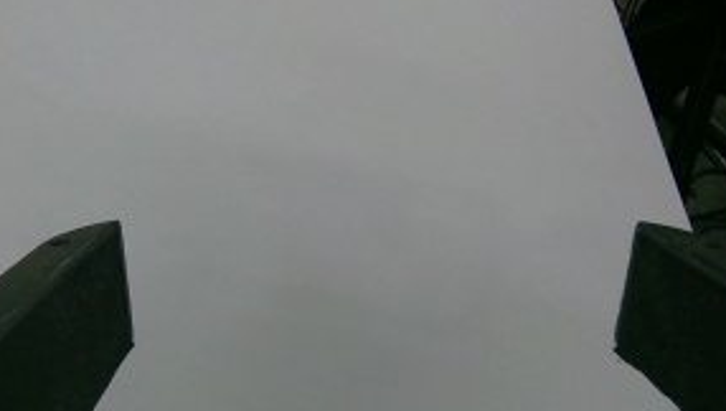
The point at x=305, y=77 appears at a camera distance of 22 centimeters.
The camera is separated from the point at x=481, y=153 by 22 centimeters.
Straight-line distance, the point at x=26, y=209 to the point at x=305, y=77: 11 centimeters.
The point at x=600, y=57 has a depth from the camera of 29 centimeters.
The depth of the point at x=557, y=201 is 22 centimeters.
